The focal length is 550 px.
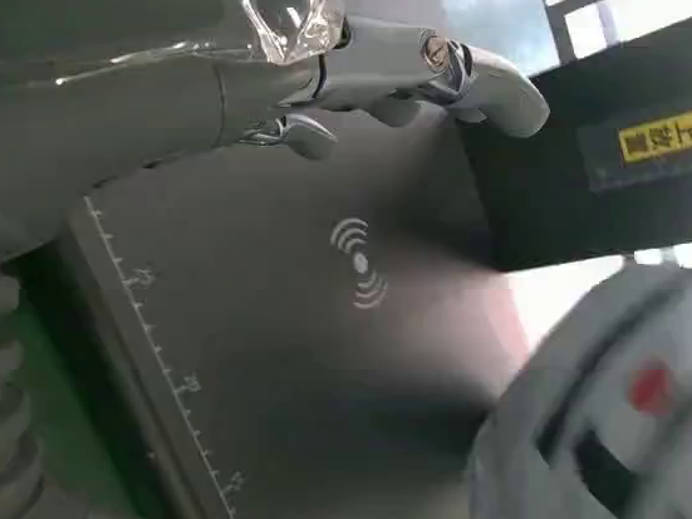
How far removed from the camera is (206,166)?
24.9 centimetres

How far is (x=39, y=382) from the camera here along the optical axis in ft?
0.699

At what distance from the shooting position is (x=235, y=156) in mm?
261

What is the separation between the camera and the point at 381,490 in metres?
0.301

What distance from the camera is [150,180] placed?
229 mm

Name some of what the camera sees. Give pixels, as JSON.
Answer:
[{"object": "mat", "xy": [332, 349]}]
